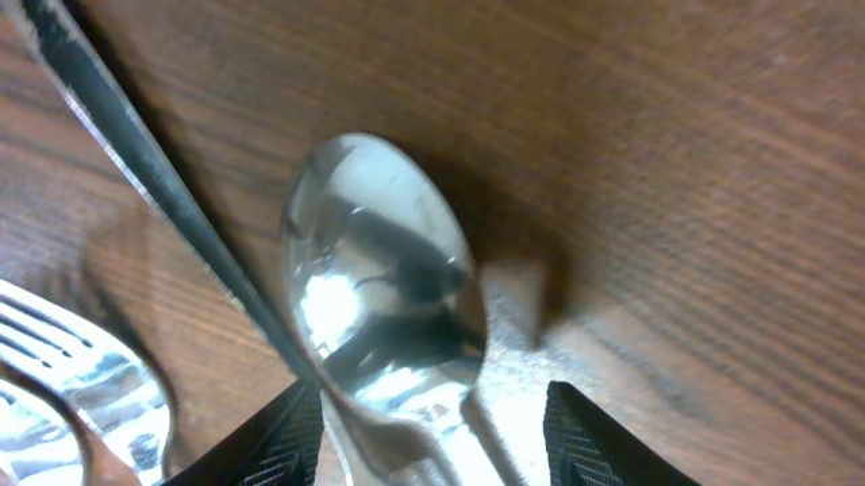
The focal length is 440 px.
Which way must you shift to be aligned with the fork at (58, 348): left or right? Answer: The fork at (58, 348)? left.
